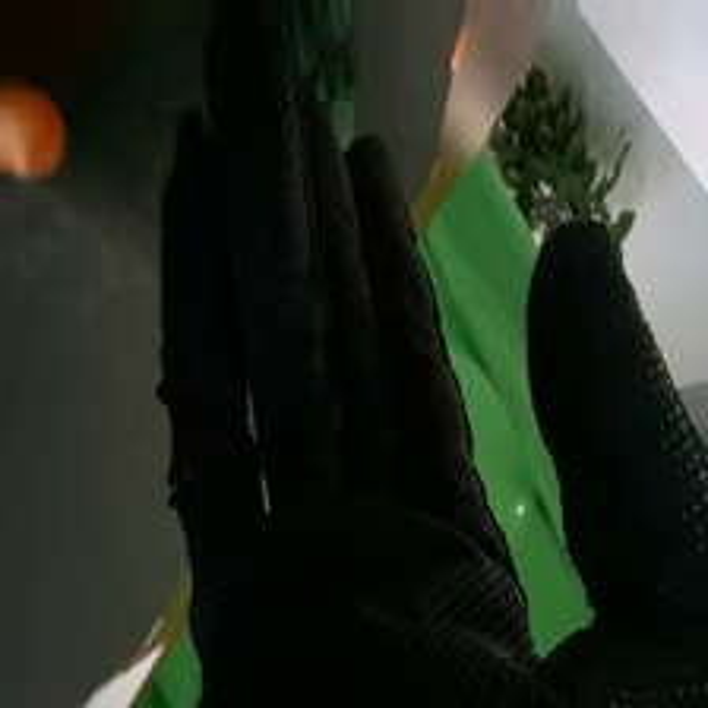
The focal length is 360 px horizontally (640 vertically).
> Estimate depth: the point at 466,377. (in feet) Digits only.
4.4
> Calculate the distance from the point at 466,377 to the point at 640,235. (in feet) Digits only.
6.8
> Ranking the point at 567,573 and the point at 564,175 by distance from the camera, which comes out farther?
point at 564,175
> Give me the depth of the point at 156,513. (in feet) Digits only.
0.9
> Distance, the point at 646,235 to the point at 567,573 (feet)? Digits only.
6.5
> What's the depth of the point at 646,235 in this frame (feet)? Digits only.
8.2
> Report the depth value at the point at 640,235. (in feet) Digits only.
8.3
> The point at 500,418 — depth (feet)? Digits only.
4.3
